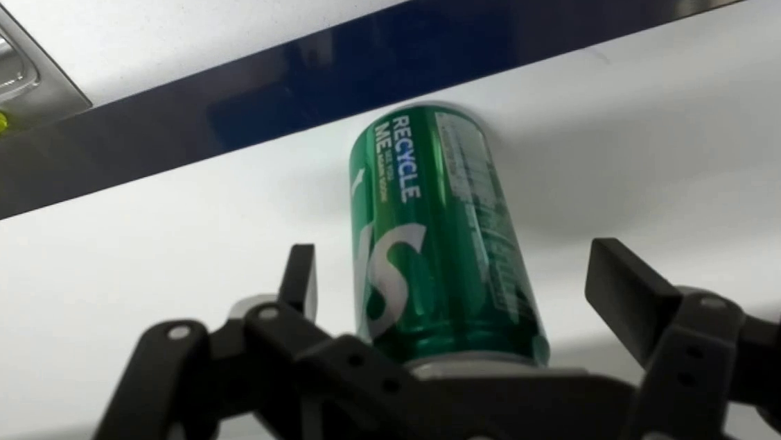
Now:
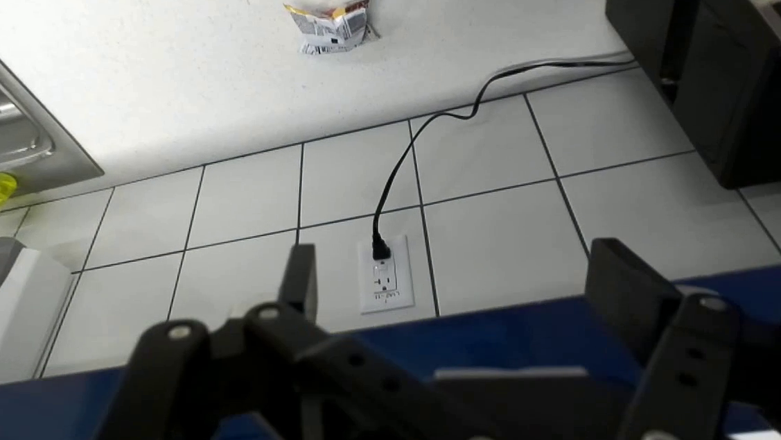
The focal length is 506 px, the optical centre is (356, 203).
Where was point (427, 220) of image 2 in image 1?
hidden
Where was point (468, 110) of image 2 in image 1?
hidden
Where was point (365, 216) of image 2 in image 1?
hidden
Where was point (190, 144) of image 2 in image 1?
[175, 65]
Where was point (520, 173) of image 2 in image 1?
hidden
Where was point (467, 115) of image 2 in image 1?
hidden
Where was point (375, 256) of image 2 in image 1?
hidden
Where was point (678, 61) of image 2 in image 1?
out of view
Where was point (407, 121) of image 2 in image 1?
hidden
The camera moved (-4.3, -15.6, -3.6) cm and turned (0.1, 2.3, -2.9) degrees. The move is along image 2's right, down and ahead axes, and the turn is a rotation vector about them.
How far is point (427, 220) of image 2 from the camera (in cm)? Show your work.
Same point in image 1: hidden, so can't triangulate
Depth: about 76.4 cm
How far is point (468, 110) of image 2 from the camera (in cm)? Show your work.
Same point in image 1: hidden, so can't triangulate
Depth: about 89.1 cm
